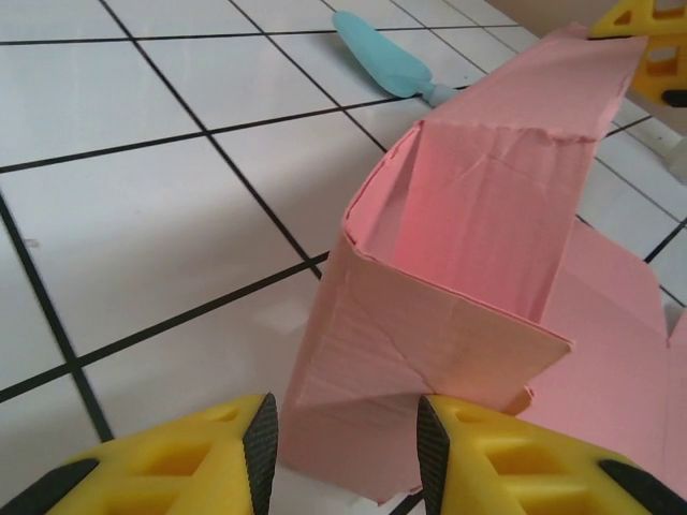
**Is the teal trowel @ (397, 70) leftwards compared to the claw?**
No.

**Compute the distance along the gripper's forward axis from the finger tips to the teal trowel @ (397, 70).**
The teal trowel @ (397, 70) is 293 millimetres ahead.

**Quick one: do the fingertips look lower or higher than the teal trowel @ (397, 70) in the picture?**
The fingertips are lower in the picture.

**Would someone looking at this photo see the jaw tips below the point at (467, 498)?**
No.

